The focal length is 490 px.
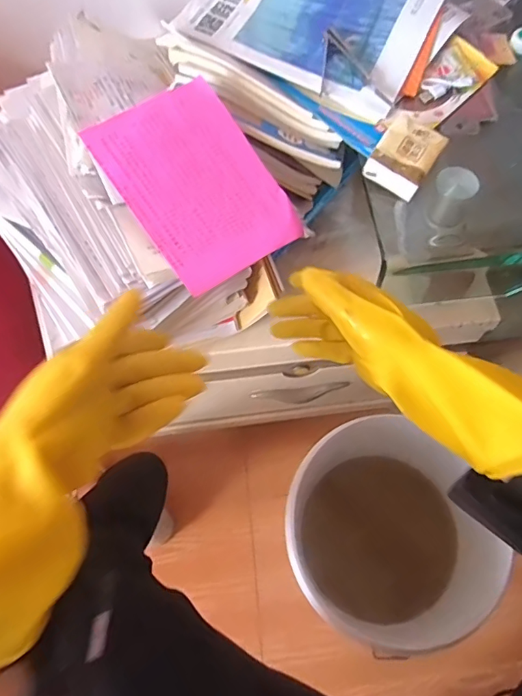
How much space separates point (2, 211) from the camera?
51.9 cm

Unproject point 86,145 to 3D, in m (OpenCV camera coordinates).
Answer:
(-0.157, -0.186, 0.453)

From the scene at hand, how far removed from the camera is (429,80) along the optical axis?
0.499 metres

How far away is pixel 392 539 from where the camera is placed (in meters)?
1.004

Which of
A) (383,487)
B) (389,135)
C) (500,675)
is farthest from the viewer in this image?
(383,487)

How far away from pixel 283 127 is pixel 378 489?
0.755 metres

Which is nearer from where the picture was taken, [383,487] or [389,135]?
[389,135]

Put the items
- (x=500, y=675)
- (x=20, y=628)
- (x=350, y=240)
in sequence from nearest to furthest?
(x=20, y=628)
(x=350, y=240)
(x=500, y=675)

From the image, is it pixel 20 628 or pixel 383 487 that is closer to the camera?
pixel 20 628

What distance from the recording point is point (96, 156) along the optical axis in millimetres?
452

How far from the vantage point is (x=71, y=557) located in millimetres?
308

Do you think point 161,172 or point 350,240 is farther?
point 350,240

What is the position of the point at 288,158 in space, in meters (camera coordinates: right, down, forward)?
(0.031, -0.207, 0.527)

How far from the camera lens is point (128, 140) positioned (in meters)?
0.459

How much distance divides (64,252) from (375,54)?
38.2 centimetres

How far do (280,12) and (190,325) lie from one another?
364mm

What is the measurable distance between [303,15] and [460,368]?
435 millimetres

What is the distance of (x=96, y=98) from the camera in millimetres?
489

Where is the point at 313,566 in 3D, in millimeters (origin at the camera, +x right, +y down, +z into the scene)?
(111, 449, 1036)

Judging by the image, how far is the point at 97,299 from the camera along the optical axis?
43.9 cm

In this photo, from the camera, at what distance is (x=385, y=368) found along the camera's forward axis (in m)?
0.380

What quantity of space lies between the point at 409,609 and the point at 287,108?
945mm

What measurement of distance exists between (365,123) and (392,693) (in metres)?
0.758
